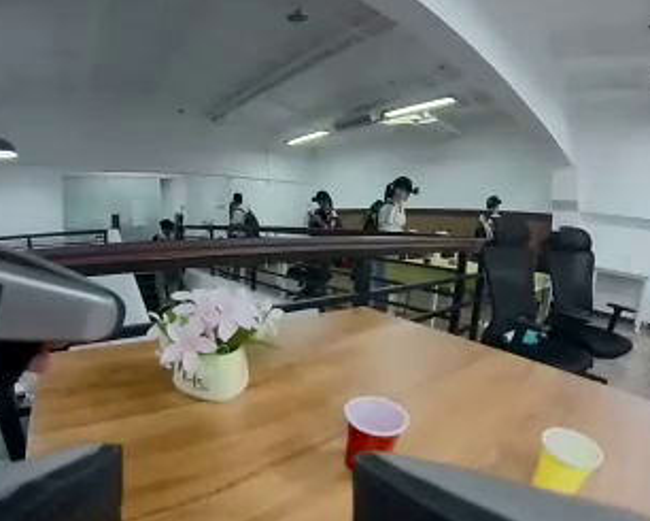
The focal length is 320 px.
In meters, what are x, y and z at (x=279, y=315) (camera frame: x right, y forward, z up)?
(-0.082, 0.585, -0.102)

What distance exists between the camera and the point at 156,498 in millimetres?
248

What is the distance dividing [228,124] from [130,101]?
199.6 cm

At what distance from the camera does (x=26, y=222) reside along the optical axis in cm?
379.8

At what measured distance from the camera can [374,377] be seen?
0.62m

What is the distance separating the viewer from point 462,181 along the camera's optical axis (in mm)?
5826

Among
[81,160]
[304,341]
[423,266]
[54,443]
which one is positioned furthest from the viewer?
[81,160]

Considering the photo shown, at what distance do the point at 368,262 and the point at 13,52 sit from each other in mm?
4704

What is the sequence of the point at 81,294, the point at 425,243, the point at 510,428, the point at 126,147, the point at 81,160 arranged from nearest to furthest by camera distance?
the point at 81,294 < the point at 510,428 < the point at 425,243 < the point at 81,160 < the point at 126,147

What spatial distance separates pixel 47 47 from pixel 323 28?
3.36 metres

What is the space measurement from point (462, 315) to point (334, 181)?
5033mm

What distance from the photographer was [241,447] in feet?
1.19

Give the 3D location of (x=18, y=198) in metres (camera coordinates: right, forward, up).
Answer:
(-4.820, 3.647, 1.172)

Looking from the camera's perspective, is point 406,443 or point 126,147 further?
point 126,147

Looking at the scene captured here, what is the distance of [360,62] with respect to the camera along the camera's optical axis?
14.403 feet

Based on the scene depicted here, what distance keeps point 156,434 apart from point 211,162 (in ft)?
20.57

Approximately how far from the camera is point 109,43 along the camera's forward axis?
2.99m

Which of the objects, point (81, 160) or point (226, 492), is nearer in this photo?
point (226, 492)

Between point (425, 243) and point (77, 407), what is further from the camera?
point (425, 243)

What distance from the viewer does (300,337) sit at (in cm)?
79.8

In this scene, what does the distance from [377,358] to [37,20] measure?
4.37 metres

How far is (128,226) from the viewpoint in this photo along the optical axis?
5142 millimetres

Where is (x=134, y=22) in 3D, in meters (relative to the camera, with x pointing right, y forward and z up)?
(-1.917, 2.777, 2.773)
